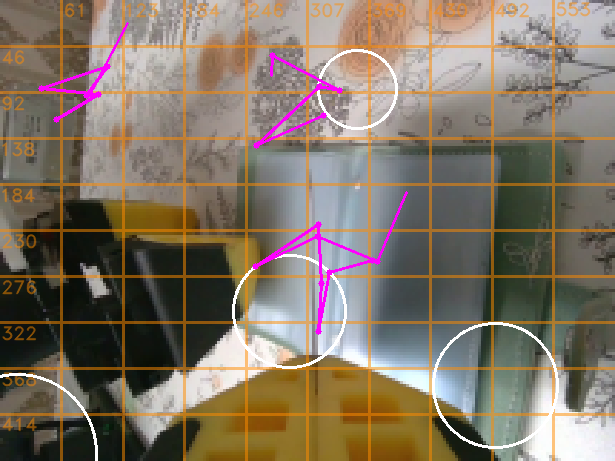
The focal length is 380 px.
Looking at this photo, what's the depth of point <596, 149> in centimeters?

10.7 cm.

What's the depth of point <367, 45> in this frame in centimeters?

16.8 cm.

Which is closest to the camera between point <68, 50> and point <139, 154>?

Point <139, 154>.

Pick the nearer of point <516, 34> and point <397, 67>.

Point <516, 34>.

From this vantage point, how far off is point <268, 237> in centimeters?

21.4 cm.

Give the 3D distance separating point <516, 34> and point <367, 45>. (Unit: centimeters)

6.5 cm.

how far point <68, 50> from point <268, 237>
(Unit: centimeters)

55.7 cm.

